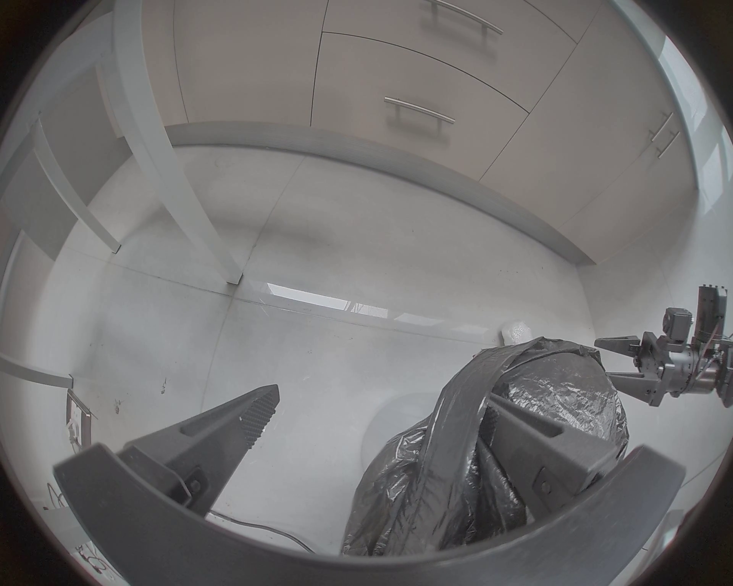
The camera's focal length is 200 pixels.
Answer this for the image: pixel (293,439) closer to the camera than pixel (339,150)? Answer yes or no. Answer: Yes.
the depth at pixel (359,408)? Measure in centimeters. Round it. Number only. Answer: 29
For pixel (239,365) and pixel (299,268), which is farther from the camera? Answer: pixel (299,268)
